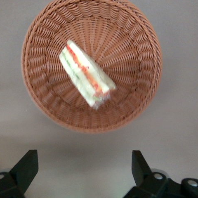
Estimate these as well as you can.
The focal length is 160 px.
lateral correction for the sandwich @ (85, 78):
left 1.0 cm
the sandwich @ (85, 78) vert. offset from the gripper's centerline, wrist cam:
up 7.0 cm
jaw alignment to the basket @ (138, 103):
right 10.6 cm and up 1.2 cm
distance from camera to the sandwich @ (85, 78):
29.0 cm
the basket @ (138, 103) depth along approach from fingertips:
20.9 cm
